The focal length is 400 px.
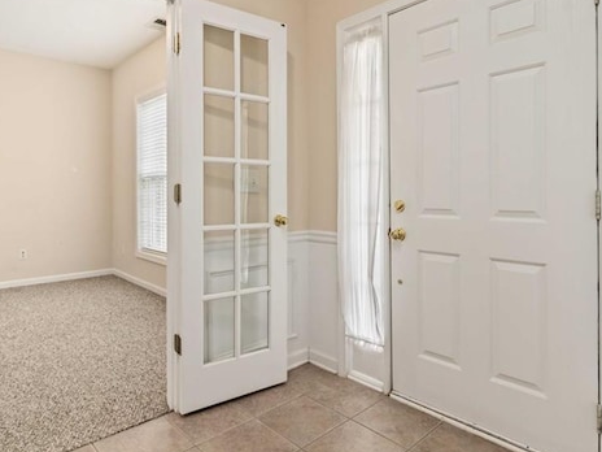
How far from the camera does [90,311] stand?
3935 millimetres

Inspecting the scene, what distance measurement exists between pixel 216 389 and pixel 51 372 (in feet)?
4.01

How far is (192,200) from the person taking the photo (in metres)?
2.05

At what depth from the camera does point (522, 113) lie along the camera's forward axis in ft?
5.61

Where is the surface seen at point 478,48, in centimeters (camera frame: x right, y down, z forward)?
(82, -82, 183)

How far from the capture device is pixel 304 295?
2717 mm

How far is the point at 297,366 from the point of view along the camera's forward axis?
8.73ft

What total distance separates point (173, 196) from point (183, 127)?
36cm

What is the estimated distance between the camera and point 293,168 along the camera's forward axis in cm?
265

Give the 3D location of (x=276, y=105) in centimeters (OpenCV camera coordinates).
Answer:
(-14, -72, 237)

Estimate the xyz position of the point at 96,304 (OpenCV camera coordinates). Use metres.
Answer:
(-2.15, 0.82, 4.16)

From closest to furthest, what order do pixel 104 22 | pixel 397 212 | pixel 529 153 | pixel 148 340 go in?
pixel 529 153, pixel 397 212, pixel 148 340, pixel 104 22

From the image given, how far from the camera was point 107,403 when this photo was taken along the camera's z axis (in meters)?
2.17

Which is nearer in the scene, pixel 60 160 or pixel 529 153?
pixel 529 153

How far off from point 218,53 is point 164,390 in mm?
1951

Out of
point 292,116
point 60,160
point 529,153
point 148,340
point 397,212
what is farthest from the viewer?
point 60,160

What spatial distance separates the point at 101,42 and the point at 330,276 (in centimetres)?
396

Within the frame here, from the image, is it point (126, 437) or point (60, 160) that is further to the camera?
point (60, 160)

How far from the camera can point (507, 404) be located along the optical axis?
1787 mm

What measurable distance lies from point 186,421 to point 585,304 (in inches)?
74.5

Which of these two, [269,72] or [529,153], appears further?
[269,72]

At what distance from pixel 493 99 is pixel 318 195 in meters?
1.20

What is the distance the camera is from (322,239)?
2.63 meters
